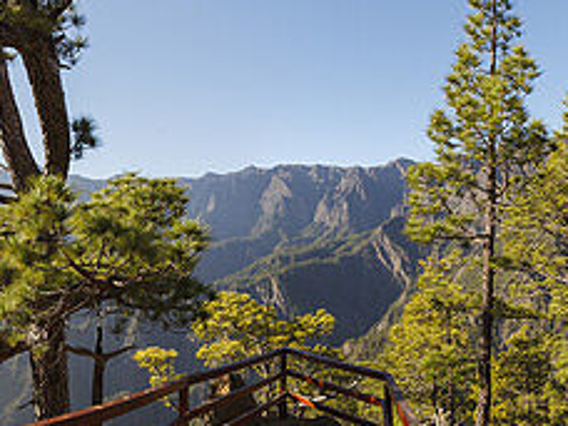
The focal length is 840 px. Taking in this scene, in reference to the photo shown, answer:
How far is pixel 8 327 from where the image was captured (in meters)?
7.83

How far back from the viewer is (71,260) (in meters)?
7.03

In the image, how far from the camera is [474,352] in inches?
1507

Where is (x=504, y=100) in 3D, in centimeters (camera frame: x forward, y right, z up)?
(2610, 443, 279)

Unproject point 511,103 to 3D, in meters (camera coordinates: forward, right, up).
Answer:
(26.13, 4.58, 2.72)

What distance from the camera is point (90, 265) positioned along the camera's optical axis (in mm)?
7260

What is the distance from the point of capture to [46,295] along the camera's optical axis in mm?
7311

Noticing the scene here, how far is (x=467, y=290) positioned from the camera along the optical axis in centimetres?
3242

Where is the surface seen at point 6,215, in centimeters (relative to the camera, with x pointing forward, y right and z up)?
(743, -243, 1)

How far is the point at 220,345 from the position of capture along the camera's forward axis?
23177mm

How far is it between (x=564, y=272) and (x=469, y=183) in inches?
203

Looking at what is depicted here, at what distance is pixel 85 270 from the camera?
7196 mm

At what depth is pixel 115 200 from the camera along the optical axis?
727cm

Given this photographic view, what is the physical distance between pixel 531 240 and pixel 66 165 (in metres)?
22.8

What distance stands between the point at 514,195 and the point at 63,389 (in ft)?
67.6
